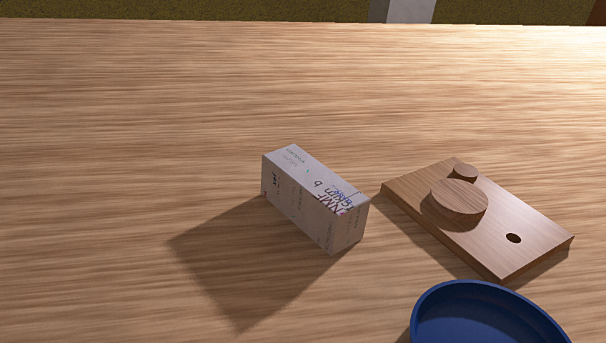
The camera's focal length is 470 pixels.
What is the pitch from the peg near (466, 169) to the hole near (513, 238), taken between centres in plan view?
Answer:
7.5 centimetres
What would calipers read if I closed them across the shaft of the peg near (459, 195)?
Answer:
4.3 centimetres
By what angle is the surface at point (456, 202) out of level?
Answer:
0 deg
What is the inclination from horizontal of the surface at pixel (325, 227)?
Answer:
90 deg
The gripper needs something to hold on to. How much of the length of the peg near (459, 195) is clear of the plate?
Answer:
0.8 centimetres
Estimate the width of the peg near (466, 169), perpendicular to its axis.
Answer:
2.0 centimetres
